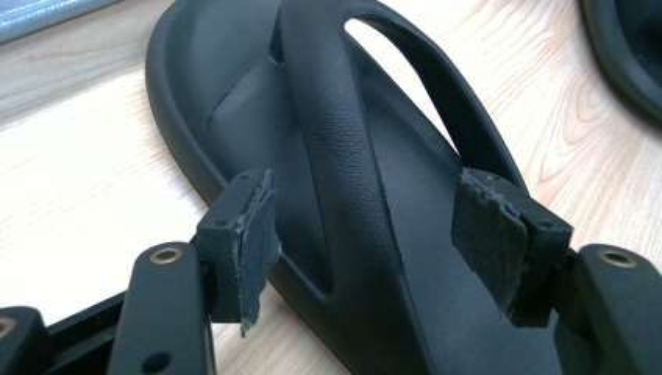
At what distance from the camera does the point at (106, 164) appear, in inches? 5.8 in
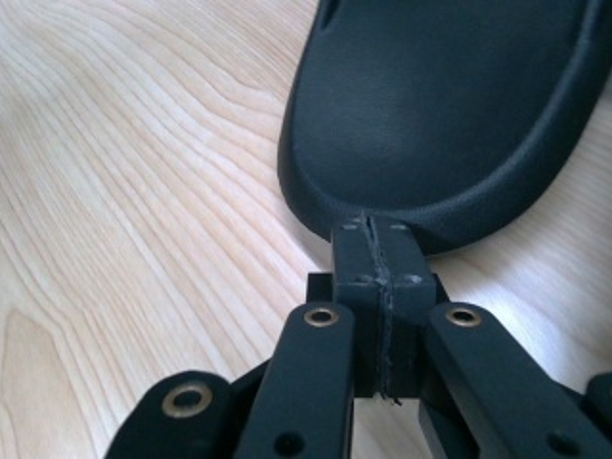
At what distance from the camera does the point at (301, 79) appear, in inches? 5.9 in
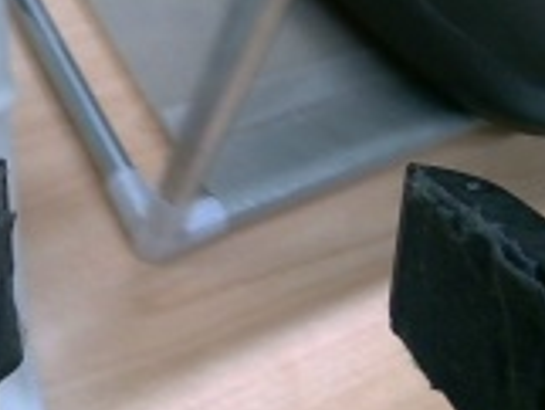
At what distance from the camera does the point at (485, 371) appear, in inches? 3.6 in
